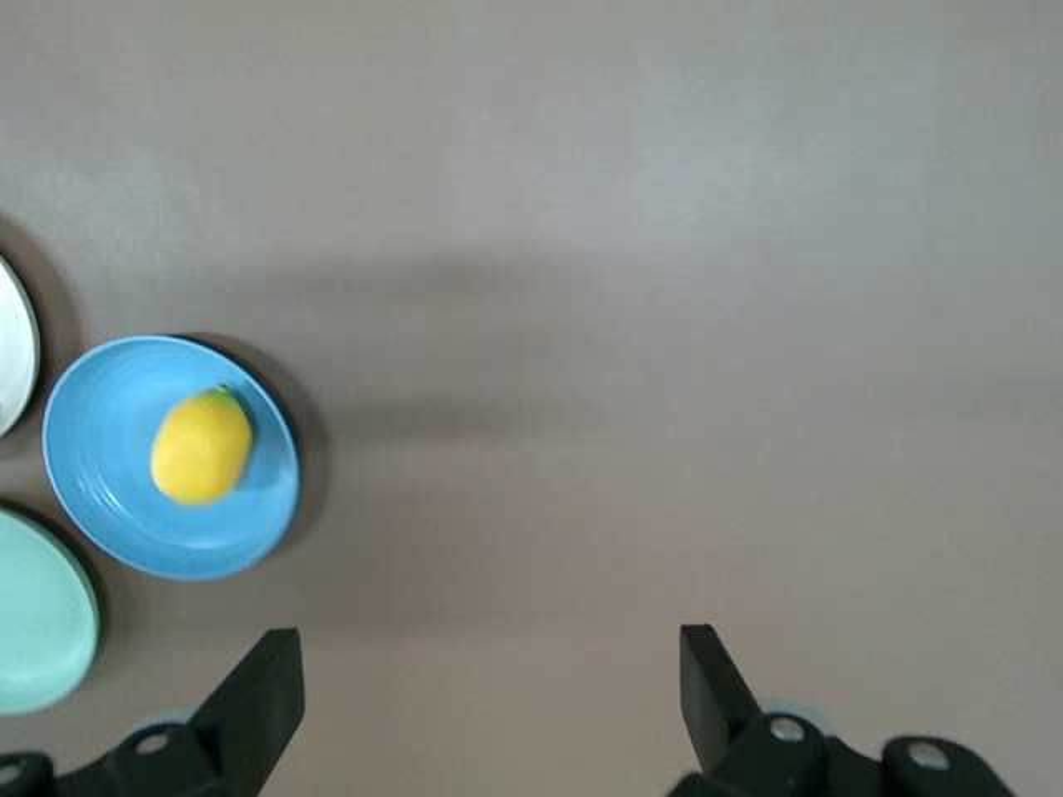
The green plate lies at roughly 21.4 inches from the camera.
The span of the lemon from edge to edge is 3.1 inches.
